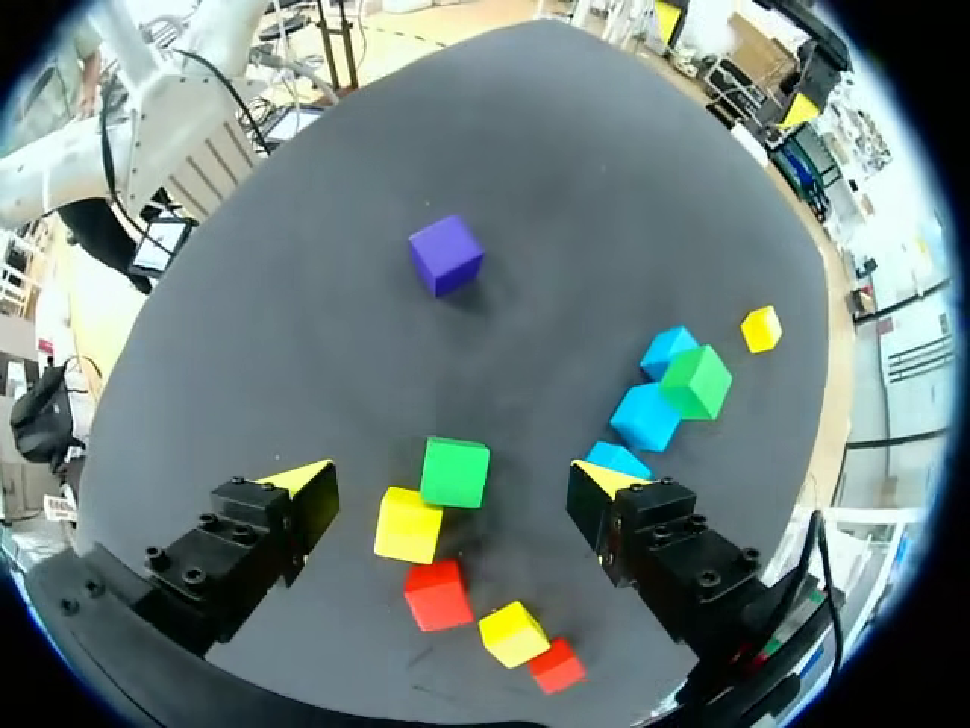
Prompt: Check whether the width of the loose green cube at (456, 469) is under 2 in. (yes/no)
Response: yes

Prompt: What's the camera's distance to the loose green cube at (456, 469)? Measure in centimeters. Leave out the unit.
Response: 14.0

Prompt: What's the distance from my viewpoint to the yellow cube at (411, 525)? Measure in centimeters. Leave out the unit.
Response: 13.4

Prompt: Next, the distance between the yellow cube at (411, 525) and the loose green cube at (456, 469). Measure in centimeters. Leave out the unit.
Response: 3.6

